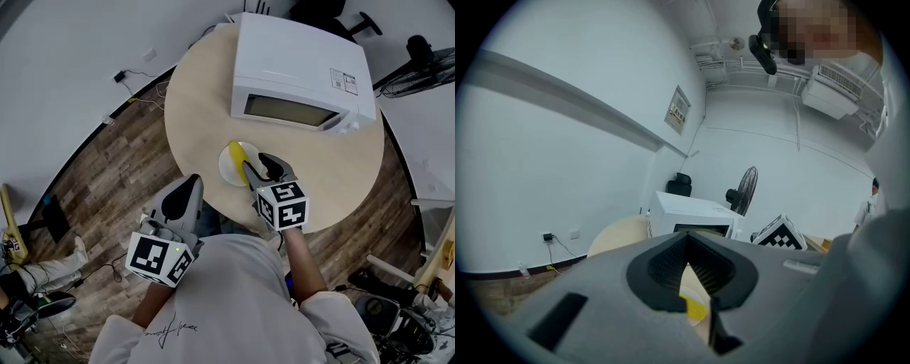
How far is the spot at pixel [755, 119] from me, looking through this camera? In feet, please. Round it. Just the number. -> 5
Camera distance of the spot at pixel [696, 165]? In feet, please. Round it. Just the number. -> 6
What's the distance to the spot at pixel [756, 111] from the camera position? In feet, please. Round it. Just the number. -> 5
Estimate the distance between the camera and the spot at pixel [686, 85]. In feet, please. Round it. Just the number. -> 4
